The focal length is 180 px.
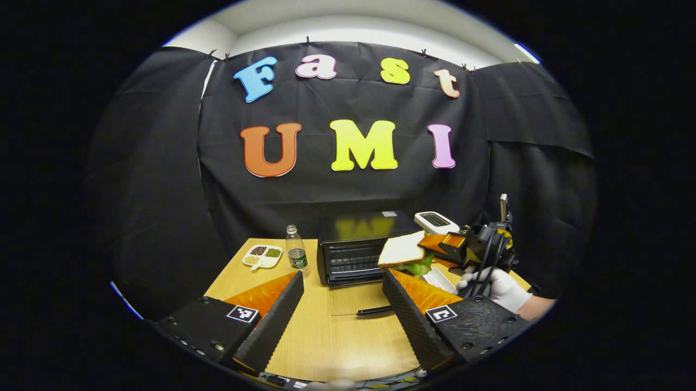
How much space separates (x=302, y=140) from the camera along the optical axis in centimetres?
75.2

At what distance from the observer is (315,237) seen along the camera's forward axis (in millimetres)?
857

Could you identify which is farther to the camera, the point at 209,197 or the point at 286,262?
the point at 209,197

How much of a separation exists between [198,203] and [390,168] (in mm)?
1001

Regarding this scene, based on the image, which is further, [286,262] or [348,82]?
[348,82]

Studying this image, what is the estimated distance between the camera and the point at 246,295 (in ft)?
0.276

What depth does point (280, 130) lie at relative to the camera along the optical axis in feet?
2.360

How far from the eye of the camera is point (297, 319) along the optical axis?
33.8 cm

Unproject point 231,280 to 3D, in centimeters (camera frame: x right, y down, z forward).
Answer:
(-39.2, 31.4, 44.2)

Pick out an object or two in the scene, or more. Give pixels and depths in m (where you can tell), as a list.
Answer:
- electric oven [359, 247]
- water bottle [296, 254]
- wooden table [326, 336]
- small divided dish [262, 255]: 0.584 m

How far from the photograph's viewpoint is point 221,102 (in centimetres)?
58.9

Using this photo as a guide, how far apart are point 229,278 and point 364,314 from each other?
0.463m

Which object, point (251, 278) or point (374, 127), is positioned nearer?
point (251, 278)

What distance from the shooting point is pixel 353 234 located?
466 millimetres

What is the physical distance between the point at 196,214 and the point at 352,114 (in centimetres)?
96.2

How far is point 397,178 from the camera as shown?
0.844 meters

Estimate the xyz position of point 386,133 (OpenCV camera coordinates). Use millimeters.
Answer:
(208, -385, 798)

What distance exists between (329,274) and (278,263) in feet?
0.756
